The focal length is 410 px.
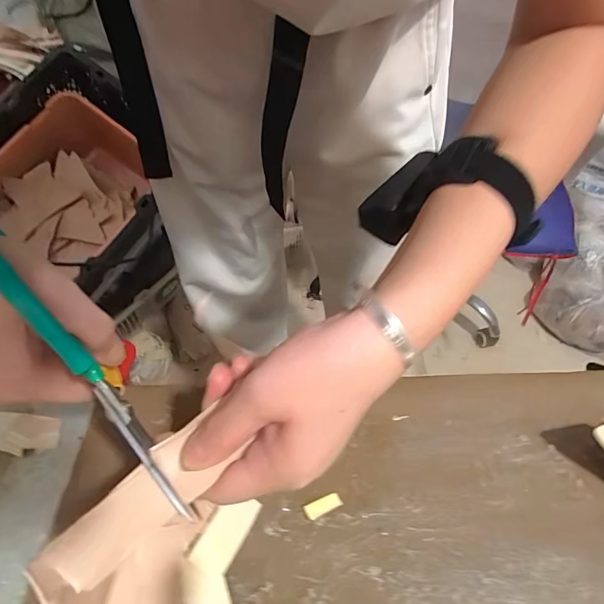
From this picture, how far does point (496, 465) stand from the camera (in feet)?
0.901

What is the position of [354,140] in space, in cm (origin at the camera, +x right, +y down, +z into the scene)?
(6.1, -18.1, 47.1)

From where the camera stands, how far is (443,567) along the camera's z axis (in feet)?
0.765

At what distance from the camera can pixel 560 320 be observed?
117.1 cm

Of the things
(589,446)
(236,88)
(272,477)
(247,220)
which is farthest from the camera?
(247,220)

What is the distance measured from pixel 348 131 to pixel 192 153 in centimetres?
18.9

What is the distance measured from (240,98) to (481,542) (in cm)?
44.8

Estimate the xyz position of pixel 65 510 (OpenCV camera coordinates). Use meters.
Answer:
(-0.150, 0.133, 0.263)

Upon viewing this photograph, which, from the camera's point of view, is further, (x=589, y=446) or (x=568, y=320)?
(x=568, y=320)

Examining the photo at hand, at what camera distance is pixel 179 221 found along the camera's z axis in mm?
609

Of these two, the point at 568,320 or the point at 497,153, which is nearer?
the point at 497,153

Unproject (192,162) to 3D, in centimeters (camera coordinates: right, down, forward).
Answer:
(-13.3, -17.0, 52.7)

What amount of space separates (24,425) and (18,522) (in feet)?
0.226

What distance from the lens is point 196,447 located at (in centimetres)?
20.1

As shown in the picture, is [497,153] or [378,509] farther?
[378,509]

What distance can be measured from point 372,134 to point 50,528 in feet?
1.498

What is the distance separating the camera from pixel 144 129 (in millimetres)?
507

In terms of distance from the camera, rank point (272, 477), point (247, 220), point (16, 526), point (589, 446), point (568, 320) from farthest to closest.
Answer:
1. point (568, 320)
2. point (247, 220)
3. point (589, 446)
4. point (16, 526)
5. point (272, 477)

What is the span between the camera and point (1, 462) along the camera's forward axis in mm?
283

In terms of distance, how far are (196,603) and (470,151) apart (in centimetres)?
29.1

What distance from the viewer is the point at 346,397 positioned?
0.183 meters

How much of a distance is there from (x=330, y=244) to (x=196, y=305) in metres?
0.250

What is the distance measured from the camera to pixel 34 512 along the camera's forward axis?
0.862 feet
